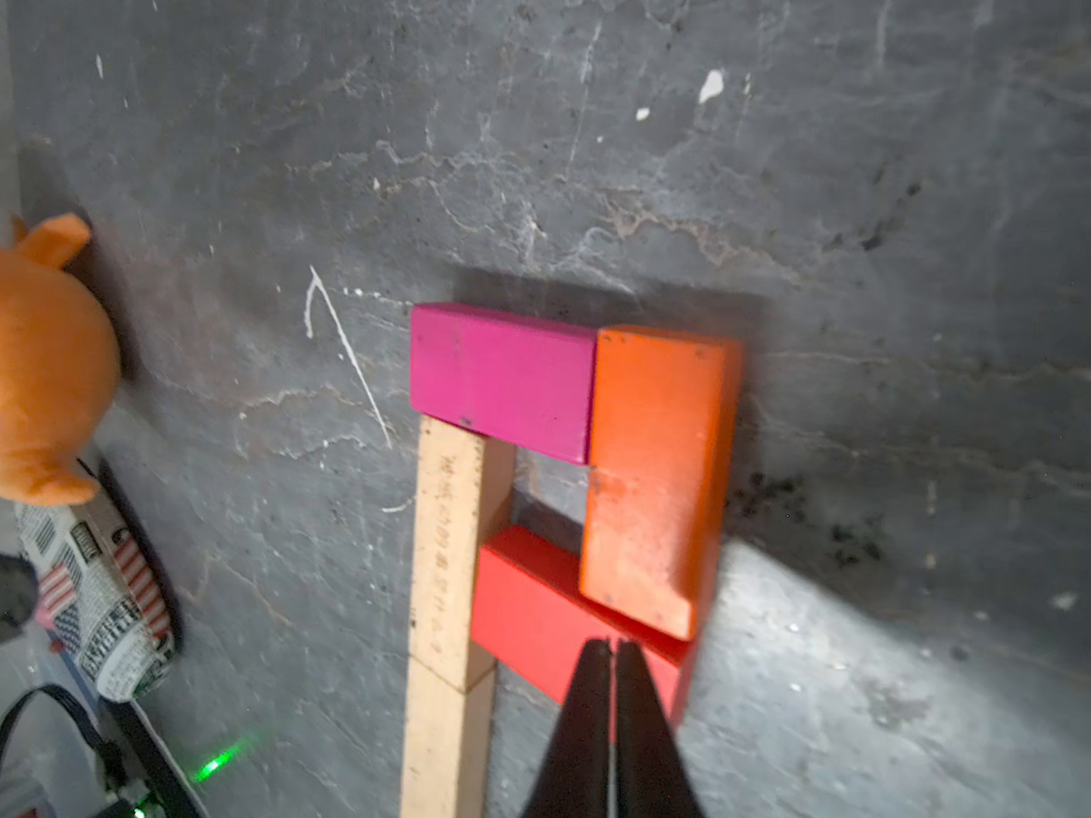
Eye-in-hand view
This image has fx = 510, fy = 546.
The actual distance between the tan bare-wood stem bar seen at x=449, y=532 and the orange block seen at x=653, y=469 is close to 2.7 inches.
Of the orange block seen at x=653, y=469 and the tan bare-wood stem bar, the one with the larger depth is the tan bare-wood stem bar.
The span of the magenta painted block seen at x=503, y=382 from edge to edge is 1.2 inches.
